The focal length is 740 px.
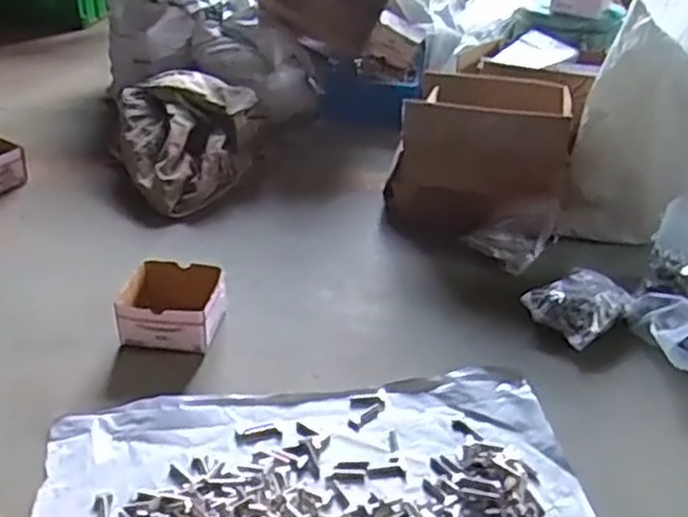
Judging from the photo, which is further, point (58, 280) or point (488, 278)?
point (488, 278)

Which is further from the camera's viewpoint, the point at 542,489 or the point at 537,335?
the point at 537,335

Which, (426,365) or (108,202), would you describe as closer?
(426,365)

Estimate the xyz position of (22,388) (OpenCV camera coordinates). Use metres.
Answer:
(-0.512, 0.207, 1.180)

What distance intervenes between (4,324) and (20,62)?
1485 mm

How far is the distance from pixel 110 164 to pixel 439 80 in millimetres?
830

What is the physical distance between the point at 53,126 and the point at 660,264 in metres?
1.579

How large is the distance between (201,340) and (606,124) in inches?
36.14

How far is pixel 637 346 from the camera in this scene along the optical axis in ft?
4.102

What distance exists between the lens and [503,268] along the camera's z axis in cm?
147.4

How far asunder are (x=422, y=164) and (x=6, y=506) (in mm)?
1003

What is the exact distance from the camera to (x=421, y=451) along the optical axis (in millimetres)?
1061

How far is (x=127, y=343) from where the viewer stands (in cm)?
123.0

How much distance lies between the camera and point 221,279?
129.0cm

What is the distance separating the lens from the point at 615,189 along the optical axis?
1.552m

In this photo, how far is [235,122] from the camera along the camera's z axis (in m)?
1.748

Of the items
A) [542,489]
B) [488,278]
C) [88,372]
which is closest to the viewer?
[542,489]

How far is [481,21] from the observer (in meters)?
2.014

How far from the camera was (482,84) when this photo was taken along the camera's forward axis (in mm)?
1741

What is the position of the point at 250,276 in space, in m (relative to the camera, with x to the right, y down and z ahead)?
(-0.179, 0.034, 1.421)

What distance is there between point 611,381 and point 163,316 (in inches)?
29.21

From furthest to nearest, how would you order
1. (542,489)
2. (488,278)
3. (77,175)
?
1. (77,175)
2. (488,278)
3. (542,489)

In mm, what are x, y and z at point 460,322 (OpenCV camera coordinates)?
(216, 119, 1367)
